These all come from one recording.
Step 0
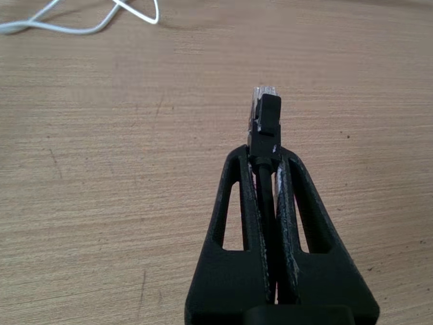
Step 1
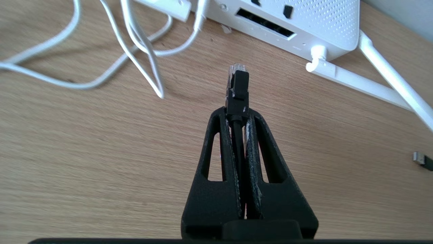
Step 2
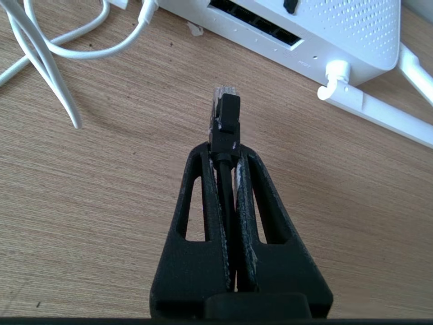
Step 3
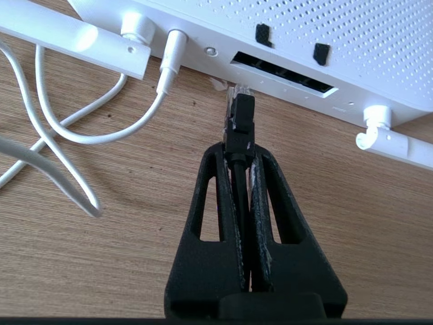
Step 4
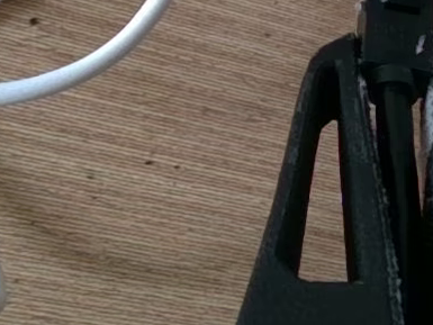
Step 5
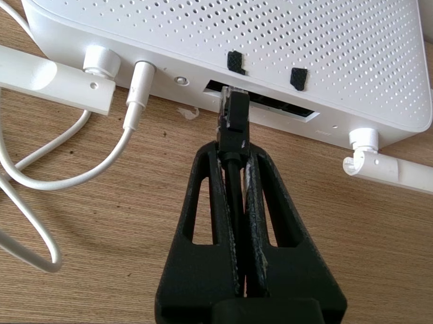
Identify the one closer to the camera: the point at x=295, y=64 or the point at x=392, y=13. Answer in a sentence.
From the camera's viewpoint, the closer of the point at x=295, y=64 and the point at x=392, y=13 is the point at x=295, y=64.
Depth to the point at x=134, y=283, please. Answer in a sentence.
The estimated depth of the point at x=134, y=283 from the camera is 120 millimeters.
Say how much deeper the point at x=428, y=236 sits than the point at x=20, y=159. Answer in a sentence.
Relative to the point at x=20, y=159, the point at x=428, y=236 is further back by 63 millimeters.
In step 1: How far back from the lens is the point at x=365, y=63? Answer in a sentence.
Seen from the camera, the point at x=365, y=63 lies at a depth of 250 millimeters.
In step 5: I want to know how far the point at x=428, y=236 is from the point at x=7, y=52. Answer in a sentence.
Measured point to point, the point at x=428, y=236 and the point at x=7, y=52 are 225 millimeters apart.
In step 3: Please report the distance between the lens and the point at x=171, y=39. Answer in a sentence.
The camera sees the point at x=171, y=39 at a depth of 124 millimeters.
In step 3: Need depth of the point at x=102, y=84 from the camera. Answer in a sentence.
From where the picture was taken, the point at x=102, y=84 is about 134 millimeters away.
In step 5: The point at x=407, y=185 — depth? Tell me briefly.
The depth of the point at x=407, y=185 is 159 millimeters.
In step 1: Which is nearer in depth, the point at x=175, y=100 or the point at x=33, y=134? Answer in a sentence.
Comparing the point at x=175, y=100 and the point at x=33, y=134, the smaller distance from the camera belongs to the point at x=33, y=134.
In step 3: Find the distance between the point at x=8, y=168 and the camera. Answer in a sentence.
From where the picture was taken, the point at x=8, y=168 is about 112 millimeters away.
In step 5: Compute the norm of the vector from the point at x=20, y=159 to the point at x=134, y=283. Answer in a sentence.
The direct distance between the point at x=20, y=159 and the point at x=134, y=283 works out to 67 millimeters.
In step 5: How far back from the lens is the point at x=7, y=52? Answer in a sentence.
Judging by eye, the point at x=7, y=52 is 101 millimeters from the camera.
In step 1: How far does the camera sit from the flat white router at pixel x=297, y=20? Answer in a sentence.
Judging by eye, the flat white router at pixel x=297, y=20 is 176 millimeters from the camera.
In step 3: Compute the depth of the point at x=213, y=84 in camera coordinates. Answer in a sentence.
Seen from the camera, the point at x=213, y=84 lies at a depth of 152 millimeters.
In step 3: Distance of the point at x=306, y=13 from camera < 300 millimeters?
Yes
